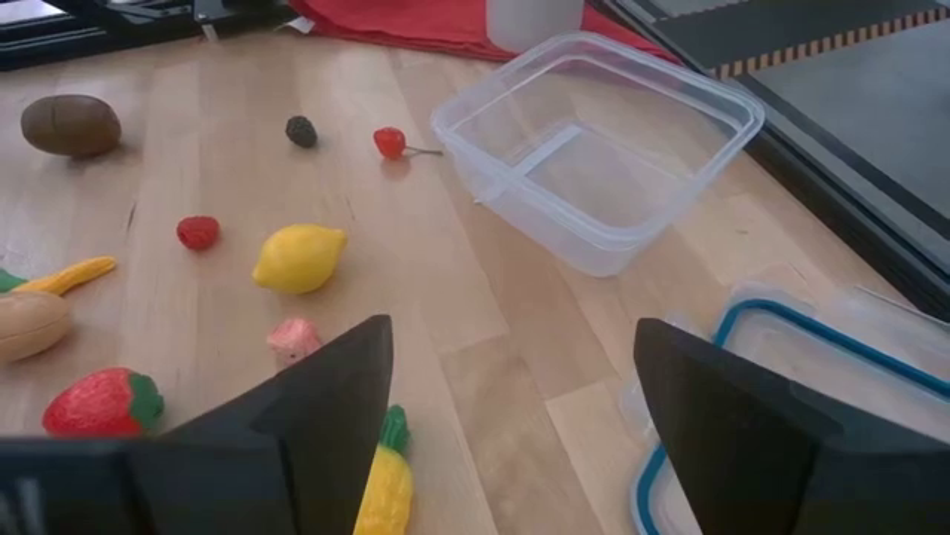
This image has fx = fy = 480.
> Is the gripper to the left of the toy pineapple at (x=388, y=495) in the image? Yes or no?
no
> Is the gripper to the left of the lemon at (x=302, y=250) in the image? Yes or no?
no
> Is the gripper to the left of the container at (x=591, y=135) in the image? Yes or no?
yes
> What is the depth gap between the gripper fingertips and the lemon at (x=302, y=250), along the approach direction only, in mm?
Ignoring sideways offset, the lemon at (x=302, y=250) is ahead of the fingertips along the tool axis by 186 millimeters.
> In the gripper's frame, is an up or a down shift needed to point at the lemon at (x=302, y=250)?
In the gripper's own frame, the vertical direction toward the lemon at (x=302, y=250) is down.
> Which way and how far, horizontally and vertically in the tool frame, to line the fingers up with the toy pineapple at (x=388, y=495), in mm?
In gripper coordinates, pointing the fingers straight at the toy pineapple at (x=388, y=495) calls for a shift of 48 millimeters left and 113 millimeters down.
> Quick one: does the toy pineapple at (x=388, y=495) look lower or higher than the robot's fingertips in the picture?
The toy pineapple at (x=388, y=495) is lower in the picture.
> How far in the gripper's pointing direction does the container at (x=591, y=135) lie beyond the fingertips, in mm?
The approach-axis offset between the TCP and the container at (x=591, y=135) is 327 millimeters.
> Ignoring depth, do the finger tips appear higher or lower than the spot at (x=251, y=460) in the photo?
The finger tips are higher in the photo.
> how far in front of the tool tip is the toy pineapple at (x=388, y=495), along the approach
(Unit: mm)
The axial distance from the jaws to the toy pineapple at (x=388, y=495) is 65 millimeters.
